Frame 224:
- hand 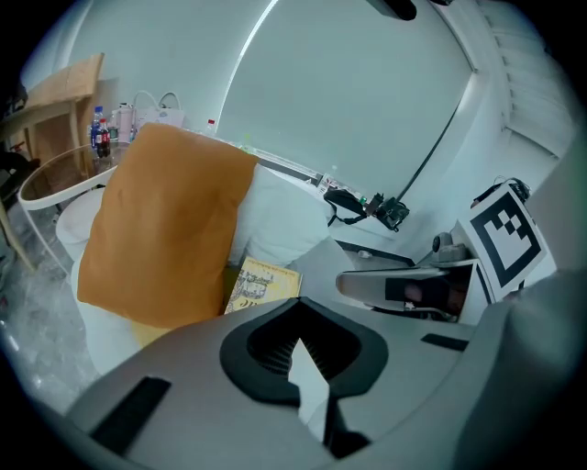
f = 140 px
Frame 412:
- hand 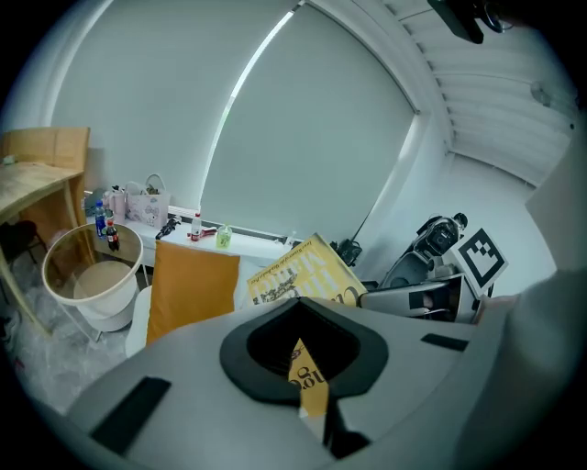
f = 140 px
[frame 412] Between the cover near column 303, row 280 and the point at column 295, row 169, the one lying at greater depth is the point at column 295, row 169.
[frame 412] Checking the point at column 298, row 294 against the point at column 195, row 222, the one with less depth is the point at column 298, row 294.
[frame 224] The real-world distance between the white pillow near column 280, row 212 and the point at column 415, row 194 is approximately 58 in.
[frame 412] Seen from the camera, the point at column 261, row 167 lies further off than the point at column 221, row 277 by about 15 in.
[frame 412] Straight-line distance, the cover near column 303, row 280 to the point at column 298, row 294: 1 in.
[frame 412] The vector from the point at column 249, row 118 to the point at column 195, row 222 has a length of 31 in.
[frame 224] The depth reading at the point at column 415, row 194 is 44 in.
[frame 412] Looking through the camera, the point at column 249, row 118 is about 29 in away.
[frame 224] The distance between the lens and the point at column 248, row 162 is 15 in.
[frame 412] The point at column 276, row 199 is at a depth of 44 in.
